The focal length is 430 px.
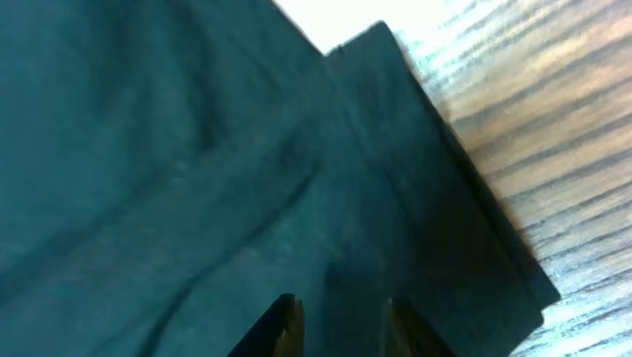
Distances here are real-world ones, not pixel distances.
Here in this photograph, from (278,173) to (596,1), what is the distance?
3.95 inches

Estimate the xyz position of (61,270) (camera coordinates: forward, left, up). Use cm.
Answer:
(16.6, 9.5, -3.4)

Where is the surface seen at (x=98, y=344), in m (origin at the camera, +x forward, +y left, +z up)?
(0.171, 0.083, -0.063)

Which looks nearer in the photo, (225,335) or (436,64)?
(436,64)

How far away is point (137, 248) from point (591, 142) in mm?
148

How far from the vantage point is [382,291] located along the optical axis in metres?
0.137

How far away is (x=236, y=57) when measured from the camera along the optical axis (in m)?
0.134

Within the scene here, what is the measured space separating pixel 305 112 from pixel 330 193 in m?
0.026

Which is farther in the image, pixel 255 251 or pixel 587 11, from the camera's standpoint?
pixel 255 251

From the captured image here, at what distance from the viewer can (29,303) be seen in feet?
0.573

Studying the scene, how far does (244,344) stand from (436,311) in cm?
8.1

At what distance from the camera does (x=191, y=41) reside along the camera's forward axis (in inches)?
5.28

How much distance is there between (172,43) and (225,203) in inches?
2.10

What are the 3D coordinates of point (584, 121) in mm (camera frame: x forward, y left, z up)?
(111, -73, 15)

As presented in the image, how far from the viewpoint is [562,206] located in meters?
0.116

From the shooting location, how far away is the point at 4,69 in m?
0.156

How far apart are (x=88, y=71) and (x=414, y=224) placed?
0.119m

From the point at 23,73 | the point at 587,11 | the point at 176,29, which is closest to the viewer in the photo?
the point at 587,11

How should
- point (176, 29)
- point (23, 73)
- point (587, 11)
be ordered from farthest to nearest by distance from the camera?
point (23, 73), point (176, 29), point (587, 11)

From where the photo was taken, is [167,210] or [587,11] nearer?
[587,11]

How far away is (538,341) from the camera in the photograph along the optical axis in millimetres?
126

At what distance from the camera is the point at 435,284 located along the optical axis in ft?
0.434

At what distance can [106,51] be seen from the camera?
143 mm
